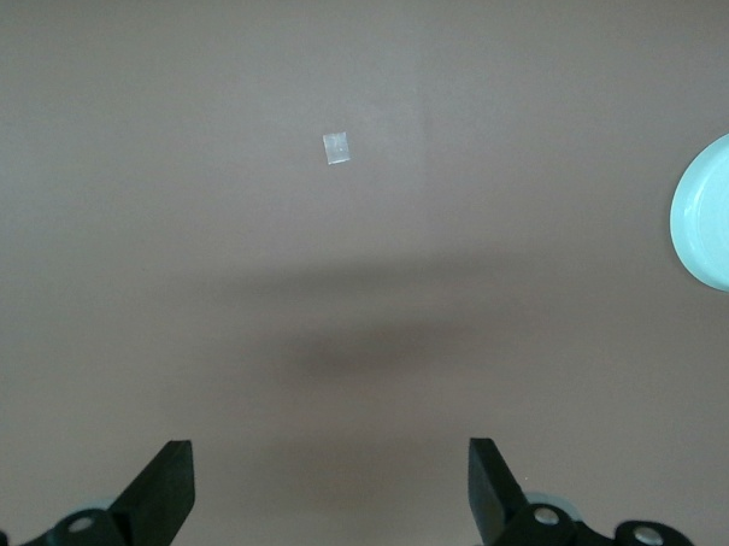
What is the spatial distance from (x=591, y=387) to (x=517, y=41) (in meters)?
0.390

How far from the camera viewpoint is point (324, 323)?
1.726 ft

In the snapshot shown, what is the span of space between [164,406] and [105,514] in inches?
19.03

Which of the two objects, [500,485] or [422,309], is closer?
[500,485]

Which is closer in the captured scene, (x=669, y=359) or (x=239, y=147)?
(x=239, y=147)

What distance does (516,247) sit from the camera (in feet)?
1.677

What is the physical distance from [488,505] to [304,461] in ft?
1.561

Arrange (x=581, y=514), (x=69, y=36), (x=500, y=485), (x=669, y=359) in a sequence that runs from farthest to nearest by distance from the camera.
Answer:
(x=581, y=514)
(x=669, y=359)
(x=69, y=36)
(x=500, y=485)

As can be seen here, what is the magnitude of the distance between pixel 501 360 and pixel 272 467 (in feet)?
0.986

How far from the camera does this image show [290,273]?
1.689 feet

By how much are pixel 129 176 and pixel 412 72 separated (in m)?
0.318

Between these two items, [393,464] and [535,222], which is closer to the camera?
[535,222]

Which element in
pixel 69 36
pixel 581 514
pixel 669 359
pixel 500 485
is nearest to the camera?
pixel 500 485

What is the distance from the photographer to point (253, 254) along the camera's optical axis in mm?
511

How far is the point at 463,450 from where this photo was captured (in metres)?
0.556

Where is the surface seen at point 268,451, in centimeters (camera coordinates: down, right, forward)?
(21.4, -11.6, 55.7)

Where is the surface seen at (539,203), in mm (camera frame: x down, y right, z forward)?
(-75, 188, 502)

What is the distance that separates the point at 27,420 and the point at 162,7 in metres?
0.492

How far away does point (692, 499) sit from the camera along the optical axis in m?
0.571

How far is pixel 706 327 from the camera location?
0.530 m

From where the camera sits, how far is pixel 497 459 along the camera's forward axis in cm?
13.3

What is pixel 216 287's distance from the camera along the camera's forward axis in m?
0.518

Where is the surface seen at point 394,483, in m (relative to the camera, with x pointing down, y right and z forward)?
(0.256, 0.036, 0.565)
